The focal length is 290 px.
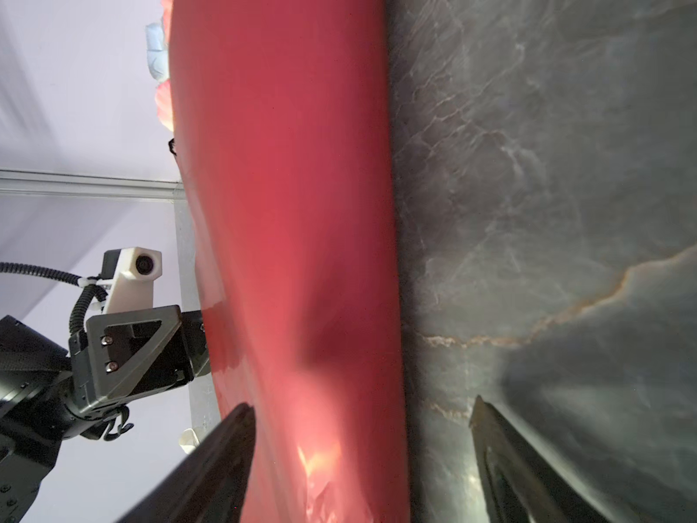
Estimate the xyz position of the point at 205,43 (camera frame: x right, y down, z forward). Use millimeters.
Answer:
(-54, -78, 112)

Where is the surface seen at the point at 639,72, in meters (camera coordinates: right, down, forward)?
(0.071, -0.043, 0.066)

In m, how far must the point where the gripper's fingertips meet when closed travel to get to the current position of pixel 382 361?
0.023

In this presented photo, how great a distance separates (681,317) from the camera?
0.212 feet

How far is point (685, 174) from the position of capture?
0.202 feet

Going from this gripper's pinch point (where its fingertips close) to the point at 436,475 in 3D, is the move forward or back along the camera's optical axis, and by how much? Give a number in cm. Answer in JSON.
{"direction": "forward", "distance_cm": 3.1}

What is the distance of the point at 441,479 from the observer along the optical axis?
12.5 centimetres

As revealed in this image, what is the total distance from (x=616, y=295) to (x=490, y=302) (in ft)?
0.114

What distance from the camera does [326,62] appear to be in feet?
0.340

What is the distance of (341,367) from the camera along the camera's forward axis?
0.108m

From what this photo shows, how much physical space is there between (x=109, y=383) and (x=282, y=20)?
0.275m

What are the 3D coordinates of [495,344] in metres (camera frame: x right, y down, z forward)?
(0.051, 0.027, 0.101)

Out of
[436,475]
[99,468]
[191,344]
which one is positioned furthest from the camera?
[99,468]

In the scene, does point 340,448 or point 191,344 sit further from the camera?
point 191,344

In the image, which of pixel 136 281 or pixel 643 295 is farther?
pixel 136 281

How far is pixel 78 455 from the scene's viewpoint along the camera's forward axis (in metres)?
0.611

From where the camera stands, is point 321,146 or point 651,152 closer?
point 651,152

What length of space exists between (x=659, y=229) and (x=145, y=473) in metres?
0.899

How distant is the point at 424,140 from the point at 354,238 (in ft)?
0.160

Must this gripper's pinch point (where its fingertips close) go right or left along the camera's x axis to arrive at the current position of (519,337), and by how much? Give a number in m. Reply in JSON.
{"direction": "right", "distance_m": 0.052}

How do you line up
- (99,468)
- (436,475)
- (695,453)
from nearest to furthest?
(695,453) → (436,475) → (99,468)

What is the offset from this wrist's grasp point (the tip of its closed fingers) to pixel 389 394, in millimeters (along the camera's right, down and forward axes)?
(12, 1, 20)

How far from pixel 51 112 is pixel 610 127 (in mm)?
554

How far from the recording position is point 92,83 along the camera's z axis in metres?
0.330

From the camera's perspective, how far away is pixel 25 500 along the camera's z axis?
27.8 cm

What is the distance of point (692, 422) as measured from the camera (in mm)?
65
